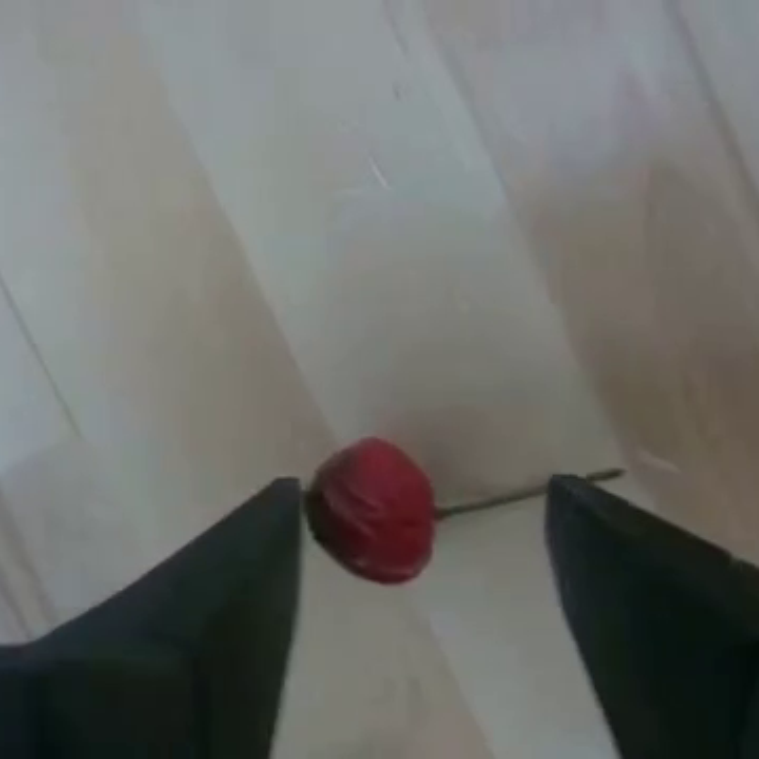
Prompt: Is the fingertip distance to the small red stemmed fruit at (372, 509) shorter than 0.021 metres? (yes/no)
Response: yes

